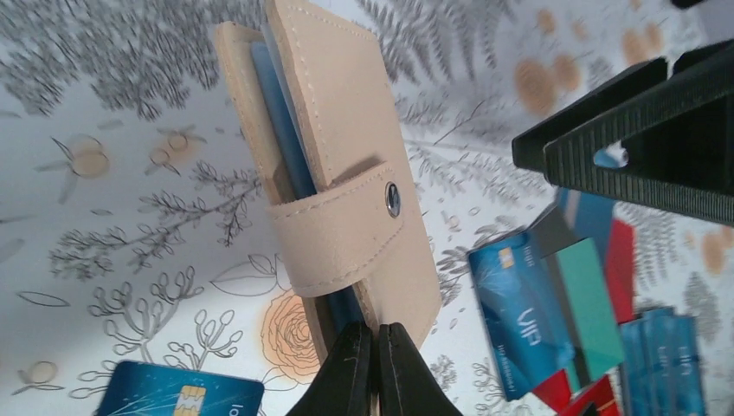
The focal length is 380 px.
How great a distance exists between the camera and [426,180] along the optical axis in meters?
0.201

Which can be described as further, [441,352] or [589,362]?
[589,362]

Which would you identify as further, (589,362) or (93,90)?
(589,362)

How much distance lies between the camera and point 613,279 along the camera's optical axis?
261 millimetres

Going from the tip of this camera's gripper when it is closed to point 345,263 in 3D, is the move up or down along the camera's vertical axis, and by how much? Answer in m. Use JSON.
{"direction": "up", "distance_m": 0.022}

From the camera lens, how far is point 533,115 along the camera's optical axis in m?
0.249

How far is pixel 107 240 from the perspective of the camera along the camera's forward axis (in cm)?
13.3

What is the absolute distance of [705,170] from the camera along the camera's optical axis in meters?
0.159

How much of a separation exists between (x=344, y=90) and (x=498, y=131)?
16.4 centimetres

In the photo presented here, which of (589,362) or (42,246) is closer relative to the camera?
(42,246)

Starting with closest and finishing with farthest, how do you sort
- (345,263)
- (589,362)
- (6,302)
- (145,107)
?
(345,263), (6,302), (145,107), (589,362)

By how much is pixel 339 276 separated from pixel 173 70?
12.1 centimetres

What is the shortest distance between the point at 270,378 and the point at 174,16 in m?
0.154

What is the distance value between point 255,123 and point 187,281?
8.8cm

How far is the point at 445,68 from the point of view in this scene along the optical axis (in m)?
0.218

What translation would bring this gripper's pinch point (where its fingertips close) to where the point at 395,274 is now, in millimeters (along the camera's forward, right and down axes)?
(9, 6, -16)

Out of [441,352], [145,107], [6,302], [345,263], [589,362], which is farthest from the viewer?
[589,362]

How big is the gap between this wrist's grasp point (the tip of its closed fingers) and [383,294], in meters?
0.012

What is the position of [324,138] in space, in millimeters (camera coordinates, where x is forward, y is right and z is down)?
(82, -10, -15)

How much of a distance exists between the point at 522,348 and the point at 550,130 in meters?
0.123

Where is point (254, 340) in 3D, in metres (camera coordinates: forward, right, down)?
(0.151, -0.046, 0.054)

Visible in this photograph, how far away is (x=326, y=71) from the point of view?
87mm

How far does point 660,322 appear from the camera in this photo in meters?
0.279

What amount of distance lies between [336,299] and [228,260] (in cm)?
7.5

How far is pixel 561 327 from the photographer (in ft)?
0.752

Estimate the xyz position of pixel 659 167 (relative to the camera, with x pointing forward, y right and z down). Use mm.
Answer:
(173, 136, -18)

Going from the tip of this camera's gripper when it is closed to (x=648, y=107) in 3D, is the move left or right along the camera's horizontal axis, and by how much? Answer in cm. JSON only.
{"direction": "right", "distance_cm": 9.1}
